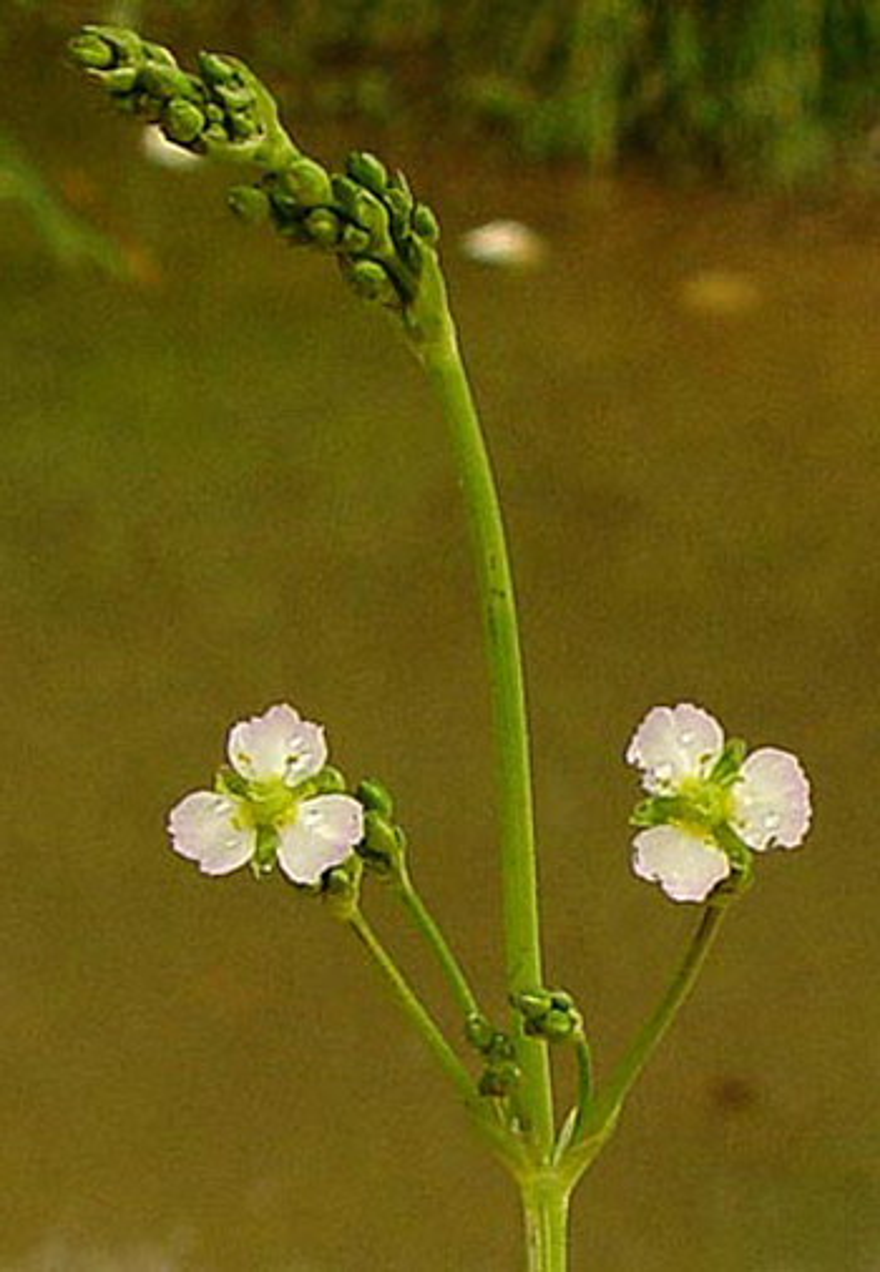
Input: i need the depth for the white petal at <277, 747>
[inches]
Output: approx. 8.5 inches
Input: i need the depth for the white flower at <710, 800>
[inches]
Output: approx. 8.3 inches
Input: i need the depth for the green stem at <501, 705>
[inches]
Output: approx. 8.2 inches
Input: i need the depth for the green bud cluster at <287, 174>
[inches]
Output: approx. 7.9 inches
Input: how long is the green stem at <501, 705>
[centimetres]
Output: approx. 4.6 centimetres
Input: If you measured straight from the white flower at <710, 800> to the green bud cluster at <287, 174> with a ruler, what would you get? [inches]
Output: approx. 1.6 inches
